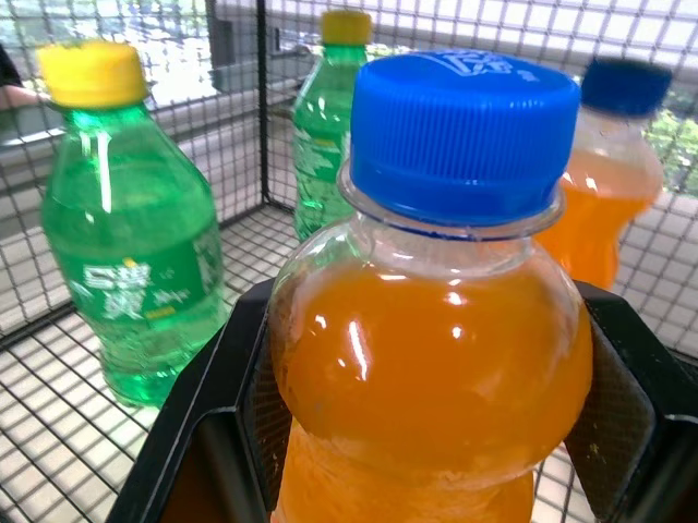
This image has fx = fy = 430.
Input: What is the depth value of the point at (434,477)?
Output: 64 mm.
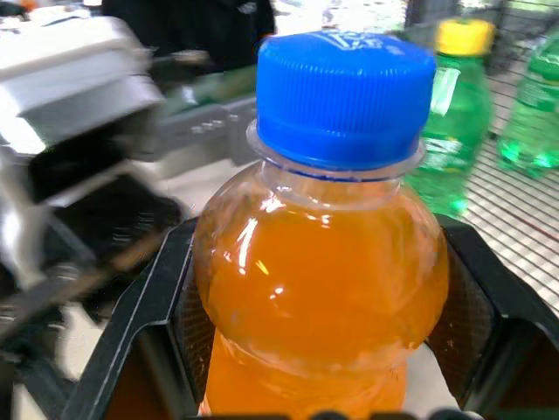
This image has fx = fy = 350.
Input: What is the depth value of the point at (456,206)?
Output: 293 mm.
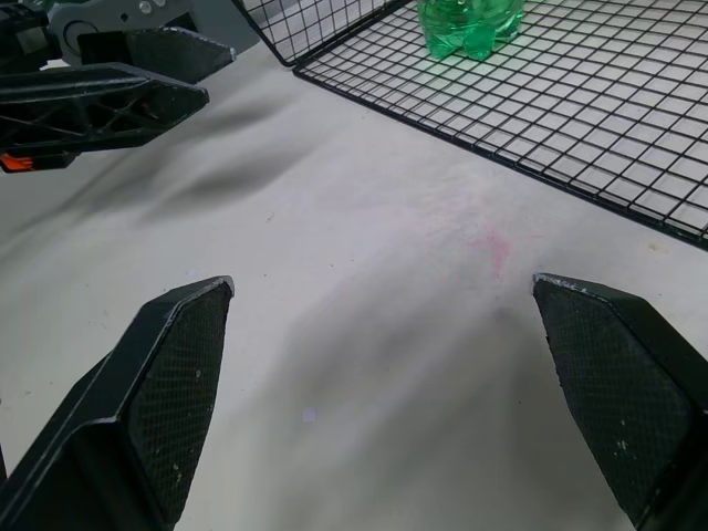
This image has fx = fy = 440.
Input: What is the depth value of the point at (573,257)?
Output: 150 mm.
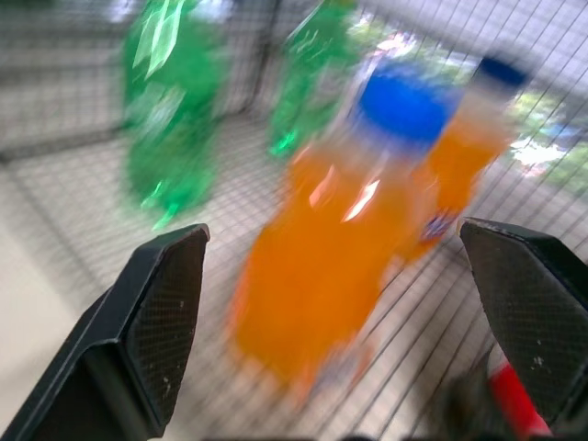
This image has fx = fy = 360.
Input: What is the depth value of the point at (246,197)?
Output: 313 mm.
